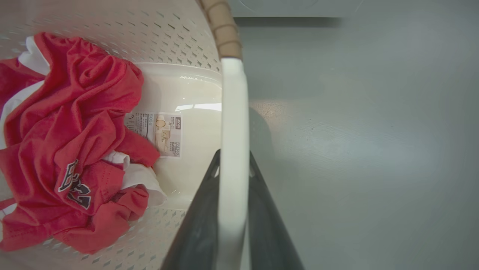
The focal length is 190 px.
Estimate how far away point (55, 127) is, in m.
0.160
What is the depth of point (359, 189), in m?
0.197
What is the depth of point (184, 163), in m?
0.243
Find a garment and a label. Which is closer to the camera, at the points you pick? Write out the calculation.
Garment: pixel (71, 142), depth ≈ 16.1 cm
Label: pixel (161, 133), depth ≈ 24.0 cm
Compare the depths: 16.1 < 24.0
Closer to the camera: garment
